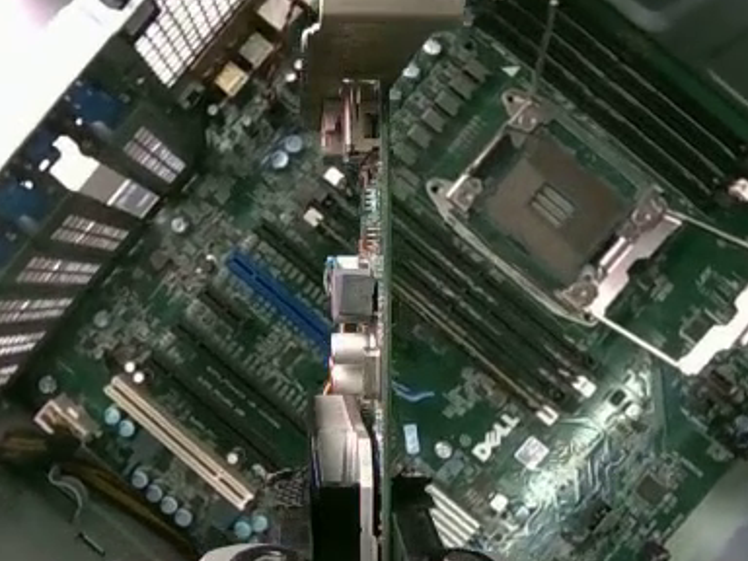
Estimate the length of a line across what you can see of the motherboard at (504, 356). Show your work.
Actual size ≈ 29.9 cm
Opposite edges: (192, 106), (692, 507)
Size in pixels = sqrt((692 - 192)^2 + (507 - 106)^2) = 641 px
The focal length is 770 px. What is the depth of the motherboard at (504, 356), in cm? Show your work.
Distance = focal length * actual size / size in pixels = 770 * 29.9 / 641 = 35.9 cm
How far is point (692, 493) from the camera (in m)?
0.356
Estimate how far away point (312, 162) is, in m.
0.366
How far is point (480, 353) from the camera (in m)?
0.359
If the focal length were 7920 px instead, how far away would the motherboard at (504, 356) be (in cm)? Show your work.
Distance = focal length * actual size / size in pixels = 7920 * 29.9 / 641 = 369.4 cm
